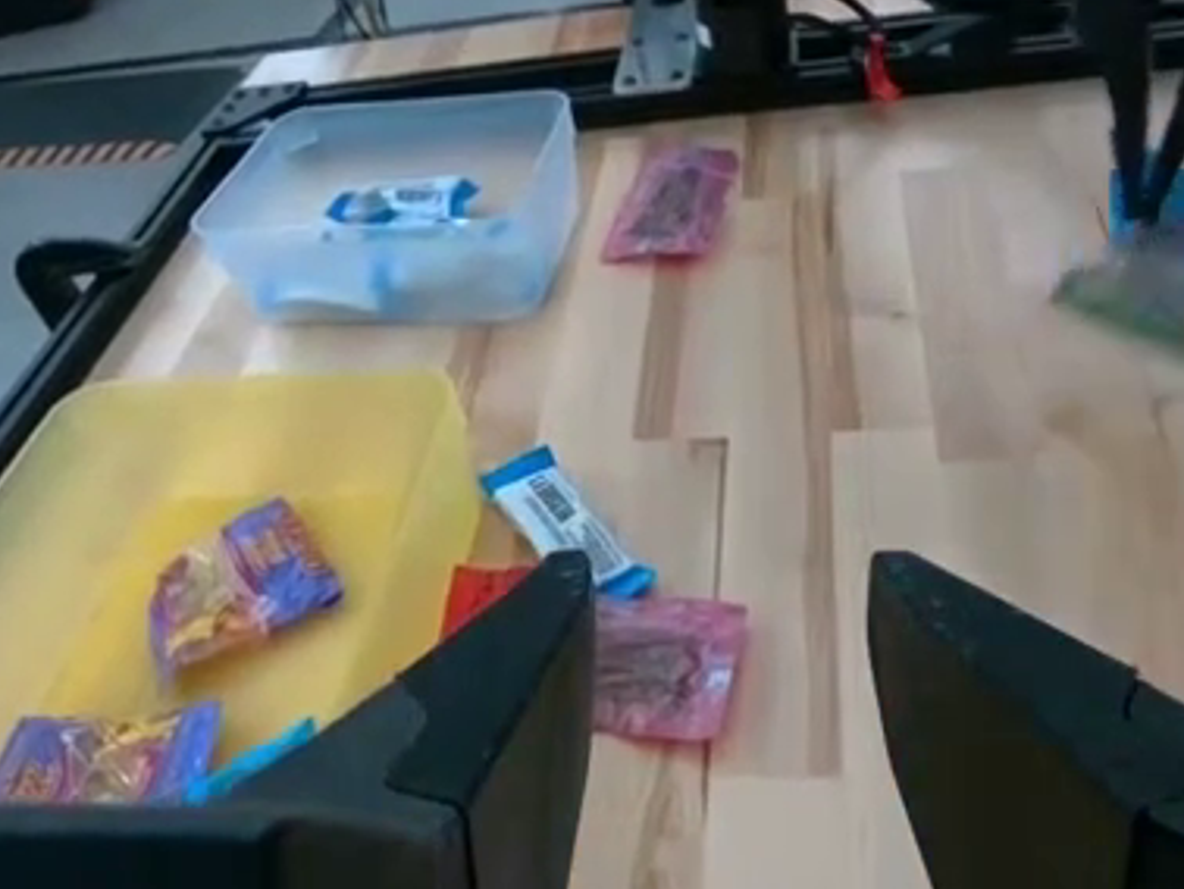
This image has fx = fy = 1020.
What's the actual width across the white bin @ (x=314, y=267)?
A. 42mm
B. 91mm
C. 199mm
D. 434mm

C

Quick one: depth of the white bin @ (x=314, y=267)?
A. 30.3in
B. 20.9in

B

